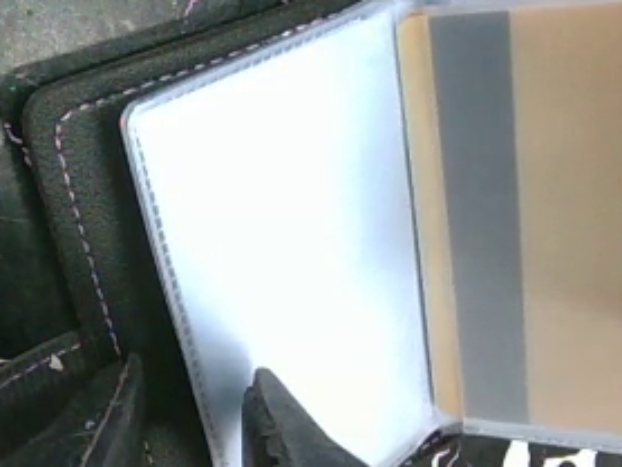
1. The surface at (x=504, y=430) farther than the surface at (x=300, y=130) by?
approximately 5 centimetres
2. Say the depth of the surface at (x=124, y=307).
approximately 14 centimetres
3. Compute the depth of the surface at (x=361, y=385) in camera coordinates.
approximately 17 centimetres
4. The surface at (x=502, y=30) and the surface at (x=119, y=12): which one is nearer to the camera?
the surface at (x=119, y=12)
5. What's the z-distance of the surface at (x=515, y=244) from the camera?
approximately 17 centimetres
6. I need the actual distance from the surface at (x=504, y=430) to the surface at (x=124, y=307), not the on-screen one.
approximately 9 centimetres
